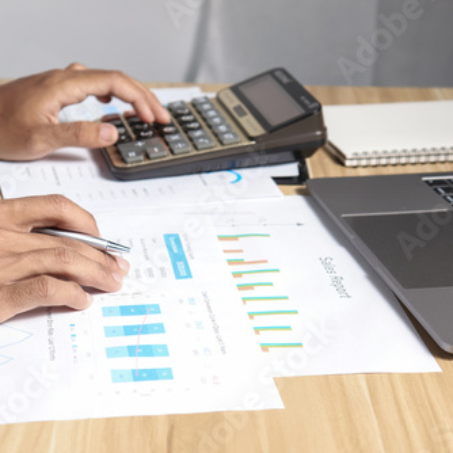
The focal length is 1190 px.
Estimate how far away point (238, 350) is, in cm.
65.5
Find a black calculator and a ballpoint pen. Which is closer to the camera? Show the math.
Black calculator: at (221, 130), depth ≈ 86.4 cm
Ballpoint pen: at (52, 232), depth ≈ 71.8 cm
Compare the depths: 71.8 < 86.4
Closer to the camera: ballpoint pen
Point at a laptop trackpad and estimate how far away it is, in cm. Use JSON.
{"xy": [431, 250], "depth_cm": 73.2}
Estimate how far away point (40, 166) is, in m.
0.853
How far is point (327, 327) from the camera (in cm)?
67.5
